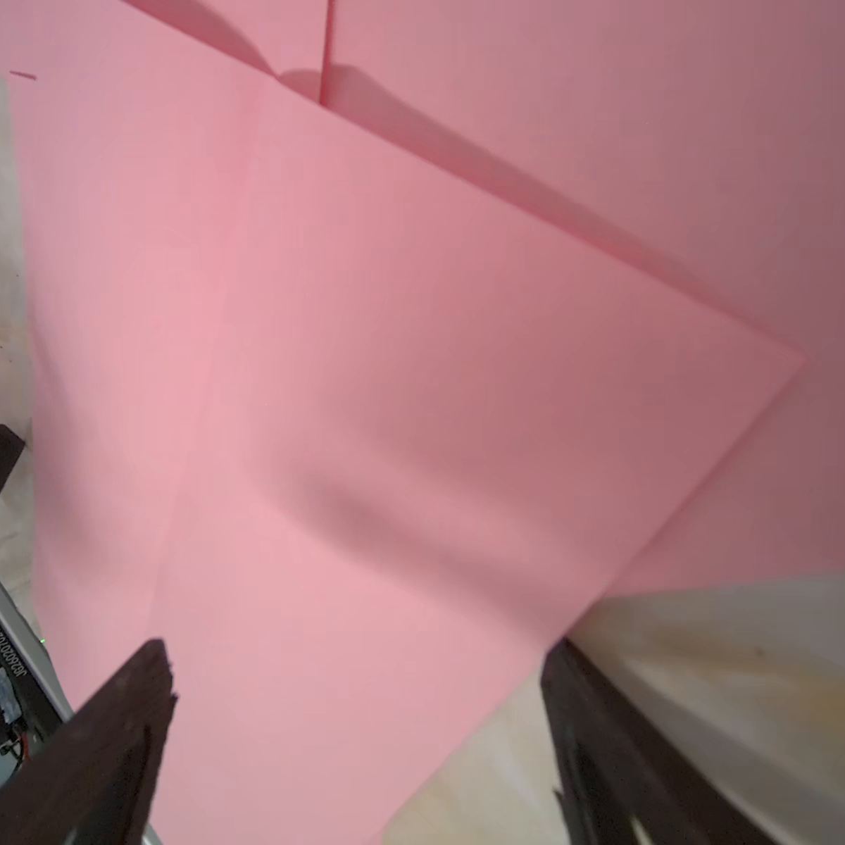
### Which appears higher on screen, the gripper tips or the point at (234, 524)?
the point at (234, 524)

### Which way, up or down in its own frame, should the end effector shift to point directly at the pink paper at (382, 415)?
up

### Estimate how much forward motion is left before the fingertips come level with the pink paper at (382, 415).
0.028 meters

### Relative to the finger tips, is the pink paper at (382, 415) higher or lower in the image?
higher

